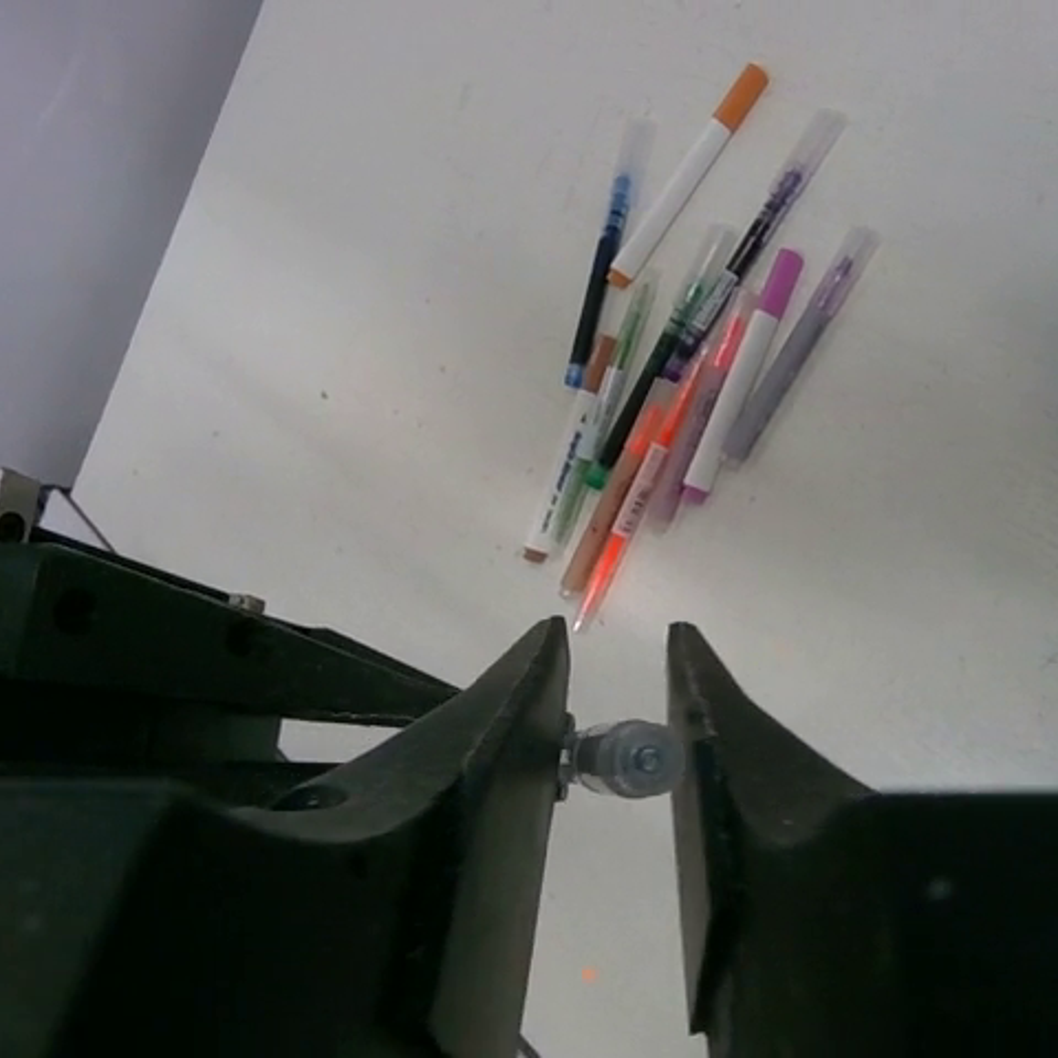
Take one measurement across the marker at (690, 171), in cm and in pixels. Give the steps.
True size ≈ 12.3 cm
Endpoints: (613, 286), (760, 68)
Apparent size = √((760 − 613)² + (286 − 68)²) = 263 px
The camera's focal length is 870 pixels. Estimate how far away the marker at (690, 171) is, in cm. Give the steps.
Distance from the camera = focal length × true size ÷ apparent size = 870 × 12.3 ÷ 263 = 40.7 cm
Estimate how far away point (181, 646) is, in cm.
16.0
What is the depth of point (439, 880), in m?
0.067
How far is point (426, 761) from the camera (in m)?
0.085
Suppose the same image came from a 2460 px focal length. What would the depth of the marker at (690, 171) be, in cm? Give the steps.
Distance from the camera = focal length × true size ÷ apparent size = 2460 × 12.3 ÷ 263 = 115.0 cm
